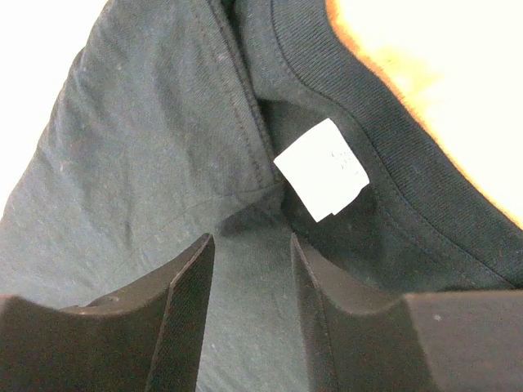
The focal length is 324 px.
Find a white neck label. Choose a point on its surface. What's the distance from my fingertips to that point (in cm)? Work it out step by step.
Where the fingertips would meet: pixel (251, 240), depth ~ 14.9 cm
White neck label: pixel (320, 171), depth ~ 12.6 cm
Ahead = object depth - fingertip depth = 12.6 - 14.9 = -2.3 cm
Right of the fingertips ~ 2.8 cm
Down from the fingertips ~ -3.0 cm
Total distance = sqrt(ahead**2 + right**2 + down**2) = sqrt((-2.3)**2 + 2.8**2 + (-3.0)**2) = 4.7 cm
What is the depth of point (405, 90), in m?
0.111
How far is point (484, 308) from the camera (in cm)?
3.3
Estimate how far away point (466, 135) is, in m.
0.109
